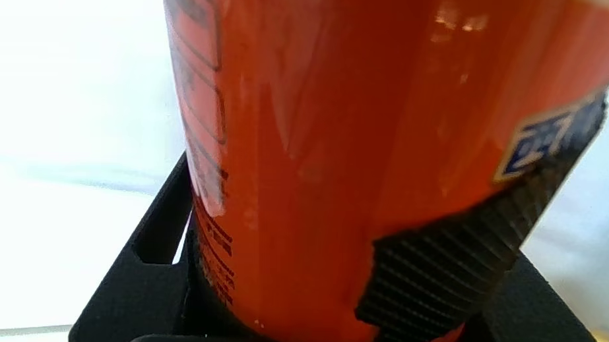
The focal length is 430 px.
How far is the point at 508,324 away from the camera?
0.08 m

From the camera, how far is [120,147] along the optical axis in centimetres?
35.1

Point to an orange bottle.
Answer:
(349, 81)

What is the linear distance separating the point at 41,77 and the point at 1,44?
0.105 ft

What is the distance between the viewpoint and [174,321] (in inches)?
2.79

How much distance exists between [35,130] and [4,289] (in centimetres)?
22.0

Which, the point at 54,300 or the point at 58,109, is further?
the point at 54,300

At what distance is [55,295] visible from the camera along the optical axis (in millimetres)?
456

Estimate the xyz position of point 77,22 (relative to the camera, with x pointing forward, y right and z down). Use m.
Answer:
(0.276, -0.153, -0.100)

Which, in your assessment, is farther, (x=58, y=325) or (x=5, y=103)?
(x=58, y=325)

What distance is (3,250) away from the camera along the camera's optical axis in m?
0.40

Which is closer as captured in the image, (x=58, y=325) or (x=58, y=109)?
(x=58, y=109)

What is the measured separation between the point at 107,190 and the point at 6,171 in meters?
0.08

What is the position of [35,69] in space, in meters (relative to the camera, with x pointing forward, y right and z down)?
(0.290, -0.192, -0.073)

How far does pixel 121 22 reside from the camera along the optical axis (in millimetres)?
283

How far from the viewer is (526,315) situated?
0.255 feet

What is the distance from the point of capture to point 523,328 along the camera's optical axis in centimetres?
7.5
